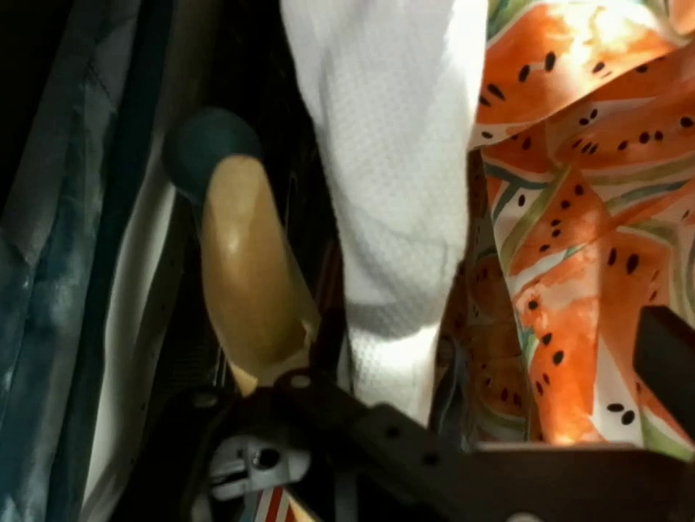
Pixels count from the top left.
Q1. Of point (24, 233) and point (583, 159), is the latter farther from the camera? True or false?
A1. True

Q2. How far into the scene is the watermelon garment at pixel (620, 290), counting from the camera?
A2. 222 mm

